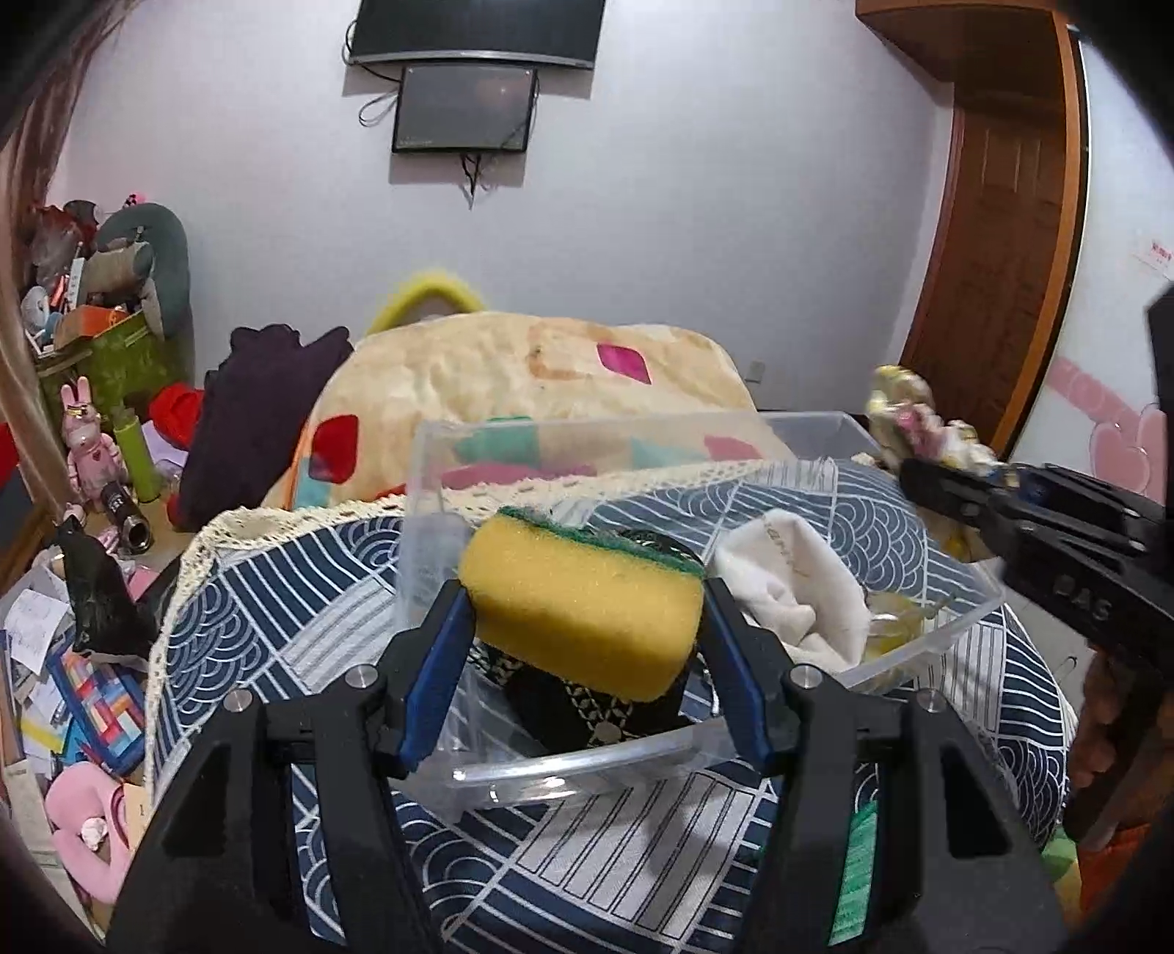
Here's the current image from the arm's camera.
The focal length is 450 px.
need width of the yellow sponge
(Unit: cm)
3.6
